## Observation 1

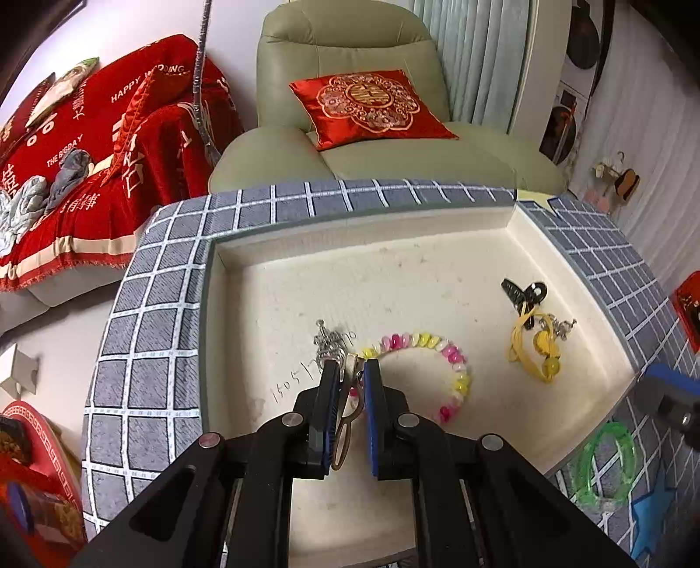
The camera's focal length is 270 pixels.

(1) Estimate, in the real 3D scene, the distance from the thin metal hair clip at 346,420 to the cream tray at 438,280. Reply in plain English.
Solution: roughly 127 millimeters
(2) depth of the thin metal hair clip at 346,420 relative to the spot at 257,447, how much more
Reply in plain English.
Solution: The thin metal hair clip at 346,420 sits 60 millimeters further back.
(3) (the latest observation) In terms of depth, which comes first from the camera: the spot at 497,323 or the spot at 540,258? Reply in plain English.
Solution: The spot at 497,323 is the nearer one.
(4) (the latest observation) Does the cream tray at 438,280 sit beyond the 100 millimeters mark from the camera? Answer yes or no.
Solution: yes
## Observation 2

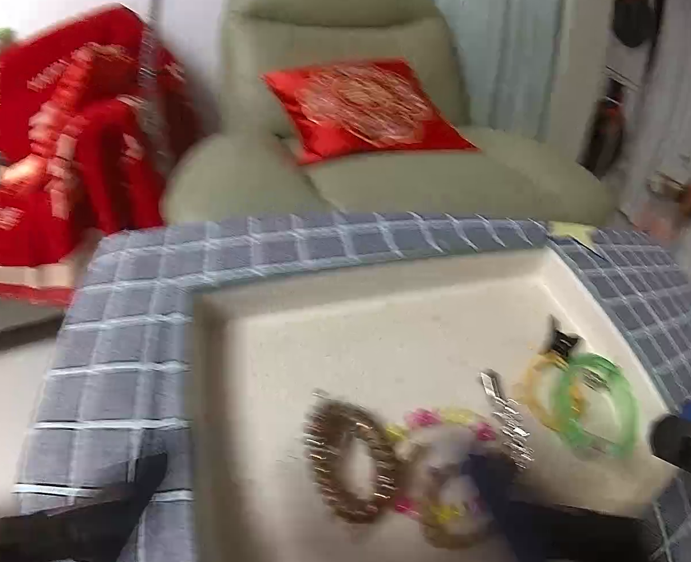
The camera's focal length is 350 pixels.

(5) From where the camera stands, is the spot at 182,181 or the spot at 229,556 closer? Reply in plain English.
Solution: The spot at 229,556, I think.
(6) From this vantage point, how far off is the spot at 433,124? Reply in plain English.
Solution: About 776 millimeters from the camera.
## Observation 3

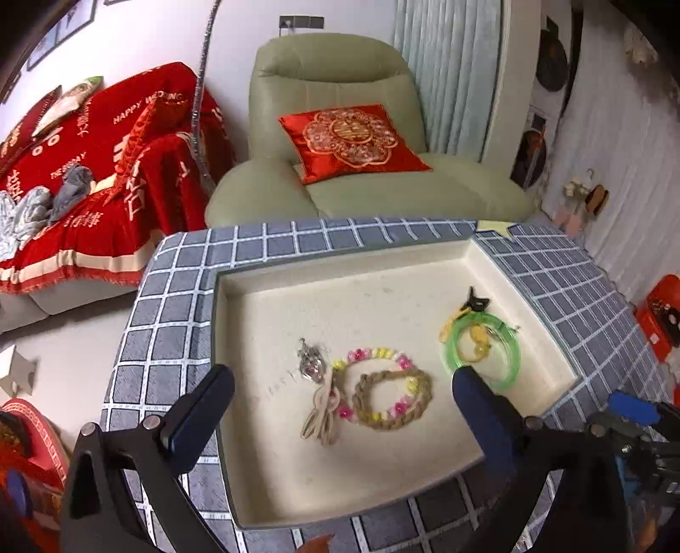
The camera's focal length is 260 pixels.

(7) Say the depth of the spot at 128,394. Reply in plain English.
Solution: It's roughly 156 millimeters from the lens.
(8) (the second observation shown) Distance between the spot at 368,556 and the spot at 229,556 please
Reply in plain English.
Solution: 63 millimeters or so.
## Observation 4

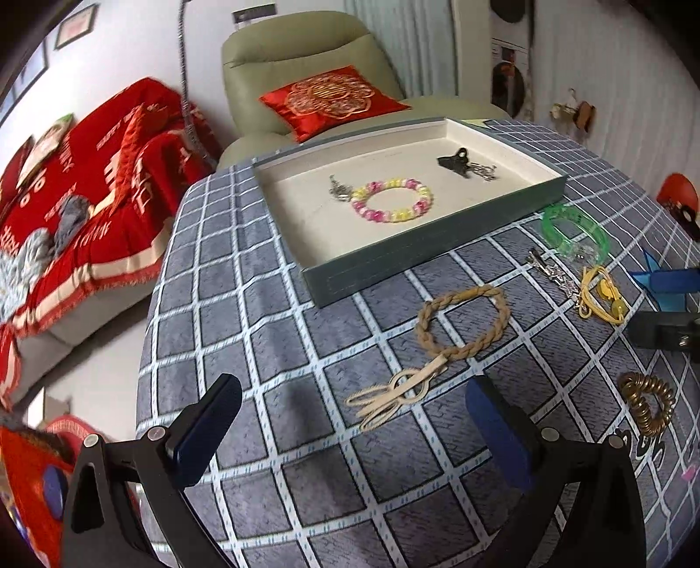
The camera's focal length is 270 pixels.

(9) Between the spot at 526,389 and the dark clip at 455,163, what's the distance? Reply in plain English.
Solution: Looks like 239 millimeters.
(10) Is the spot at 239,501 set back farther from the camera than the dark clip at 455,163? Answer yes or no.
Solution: no
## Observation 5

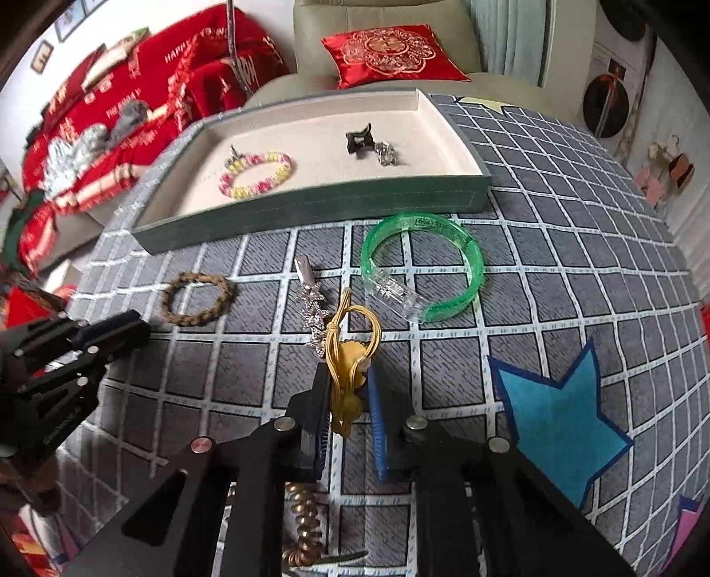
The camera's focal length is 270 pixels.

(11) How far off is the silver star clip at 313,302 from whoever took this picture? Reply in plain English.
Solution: Estimated at 157 millimeters.
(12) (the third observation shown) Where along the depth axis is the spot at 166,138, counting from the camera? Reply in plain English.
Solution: About 540 millimeters from the camera.
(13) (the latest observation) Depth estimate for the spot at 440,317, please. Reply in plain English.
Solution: Around 143 millimeters.
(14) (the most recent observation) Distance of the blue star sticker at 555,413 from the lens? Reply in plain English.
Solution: Around 110 millimeters.
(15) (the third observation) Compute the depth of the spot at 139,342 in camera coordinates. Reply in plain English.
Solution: 193 millimeters or so.
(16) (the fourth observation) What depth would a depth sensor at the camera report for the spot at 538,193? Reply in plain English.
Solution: Maybe 190 millimeters.
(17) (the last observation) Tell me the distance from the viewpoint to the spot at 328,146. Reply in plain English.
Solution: About 242 millimeters.
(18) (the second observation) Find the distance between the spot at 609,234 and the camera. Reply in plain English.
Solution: I'd estimate 389 millimeters.
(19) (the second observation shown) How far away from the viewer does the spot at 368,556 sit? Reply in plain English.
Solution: 122 millimeters.
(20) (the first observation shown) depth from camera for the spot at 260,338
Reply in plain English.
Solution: It's about 165 millimeters away.
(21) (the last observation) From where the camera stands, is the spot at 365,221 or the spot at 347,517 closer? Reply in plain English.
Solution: The nearer one is the spot at 347,517.
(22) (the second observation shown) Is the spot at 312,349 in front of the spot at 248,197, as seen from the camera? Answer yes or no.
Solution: yes
